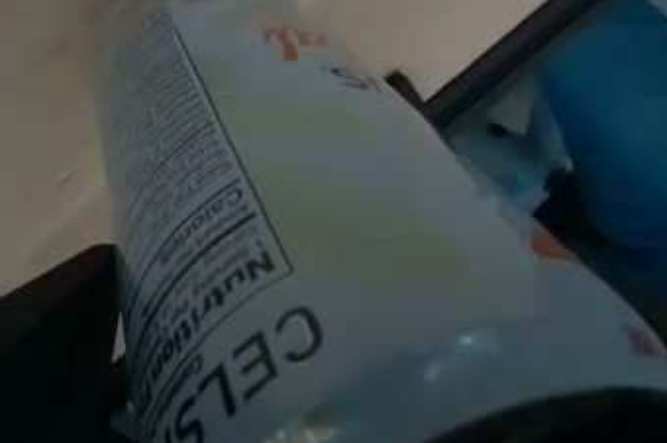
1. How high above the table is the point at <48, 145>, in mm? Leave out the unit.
0
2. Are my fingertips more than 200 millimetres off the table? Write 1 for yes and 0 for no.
0.
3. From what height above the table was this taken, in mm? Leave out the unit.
176
